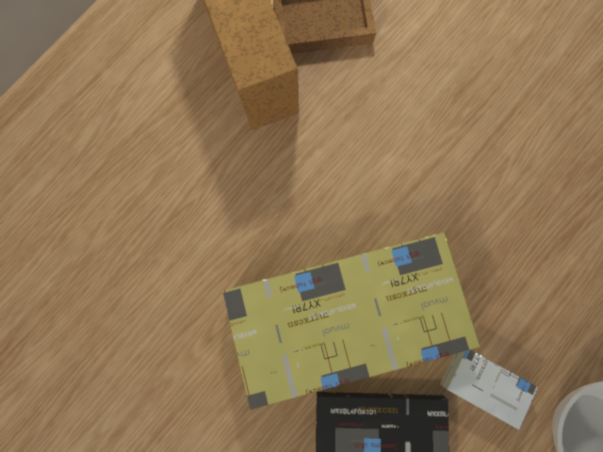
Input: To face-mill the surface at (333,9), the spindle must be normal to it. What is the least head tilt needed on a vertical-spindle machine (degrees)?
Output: 0
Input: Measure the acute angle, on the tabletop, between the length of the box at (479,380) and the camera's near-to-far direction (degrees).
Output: 60
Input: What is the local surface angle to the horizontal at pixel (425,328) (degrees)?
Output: 0
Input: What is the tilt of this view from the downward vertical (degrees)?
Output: 8
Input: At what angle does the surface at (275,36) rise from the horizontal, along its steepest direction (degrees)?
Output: 0
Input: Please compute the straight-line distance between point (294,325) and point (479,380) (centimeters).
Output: 18
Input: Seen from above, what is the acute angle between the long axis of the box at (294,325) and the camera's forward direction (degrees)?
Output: 77
